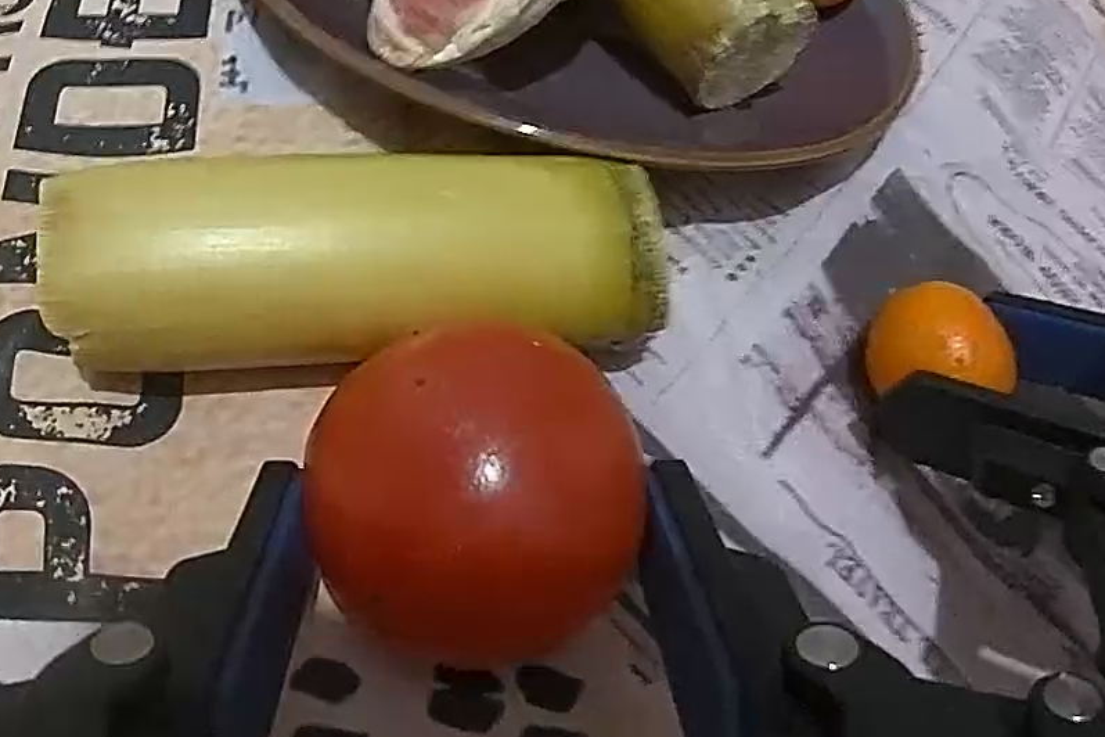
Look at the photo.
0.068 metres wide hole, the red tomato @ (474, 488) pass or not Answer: yep
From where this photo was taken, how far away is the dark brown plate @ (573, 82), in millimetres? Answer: I'd say 195 millimetres.
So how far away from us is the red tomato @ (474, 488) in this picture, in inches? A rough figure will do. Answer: Roughly 4 inches.
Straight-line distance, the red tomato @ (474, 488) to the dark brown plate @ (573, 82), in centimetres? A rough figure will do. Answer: Looks like 12 centimetres.
